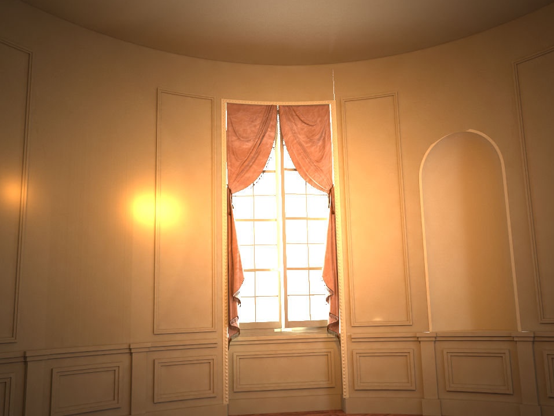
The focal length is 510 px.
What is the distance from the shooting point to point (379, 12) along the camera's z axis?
5.48 metres

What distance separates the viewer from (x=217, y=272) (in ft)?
19.6

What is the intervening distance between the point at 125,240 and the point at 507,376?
425 centimetres

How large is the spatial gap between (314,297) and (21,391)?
126 inches

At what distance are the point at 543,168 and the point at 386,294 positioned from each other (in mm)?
2166

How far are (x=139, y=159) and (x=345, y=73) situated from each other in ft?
9.05

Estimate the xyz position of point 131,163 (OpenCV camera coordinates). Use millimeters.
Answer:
(-1609, -493, 5783)

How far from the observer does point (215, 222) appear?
238 inches

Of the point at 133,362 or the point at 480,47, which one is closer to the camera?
the point at 133,362

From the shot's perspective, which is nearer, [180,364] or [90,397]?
[90,397]

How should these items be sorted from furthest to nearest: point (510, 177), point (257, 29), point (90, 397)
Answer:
point (257, 29) > point (510, 177) > point (90, 397)

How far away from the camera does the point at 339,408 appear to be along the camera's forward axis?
5977 millimetres

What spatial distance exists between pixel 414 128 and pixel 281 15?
202cm

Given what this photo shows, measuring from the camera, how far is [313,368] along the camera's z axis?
6.08 meters

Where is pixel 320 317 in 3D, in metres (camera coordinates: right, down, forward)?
(0.53, 1.33, 6.18)

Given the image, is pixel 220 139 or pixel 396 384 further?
pixel 220 139

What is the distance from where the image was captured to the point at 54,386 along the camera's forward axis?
4864mm

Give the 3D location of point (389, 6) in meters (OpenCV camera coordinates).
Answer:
(1.17, -2.09, 5.38)

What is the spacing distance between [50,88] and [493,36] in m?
4.81

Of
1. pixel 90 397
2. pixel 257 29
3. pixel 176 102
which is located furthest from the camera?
pixel 176 102

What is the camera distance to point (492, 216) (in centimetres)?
586

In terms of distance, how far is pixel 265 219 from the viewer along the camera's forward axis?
252 inches

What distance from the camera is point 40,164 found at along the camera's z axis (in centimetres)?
514
